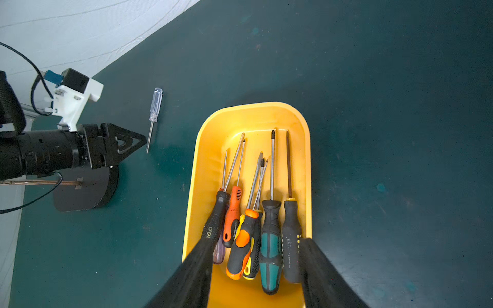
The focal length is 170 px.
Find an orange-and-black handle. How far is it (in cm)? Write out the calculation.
Location: (244, 243)
Opposite edges: (234, 241), (252, 248)
Span in the image = sqrt((252 - 234)^2 + (248 - 241)^2) = 19 px
Actual span ≈ 2.6 cm
Distance = focal length * actual span / span in the image = 170 * 2.6 / 19 = 23.3 cm
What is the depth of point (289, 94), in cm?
30.6
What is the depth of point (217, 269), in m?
0.264
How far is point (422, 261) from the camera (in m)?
0.201
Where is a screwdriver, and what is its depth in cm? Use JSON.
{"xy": [269, 257], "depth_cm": 22.6}
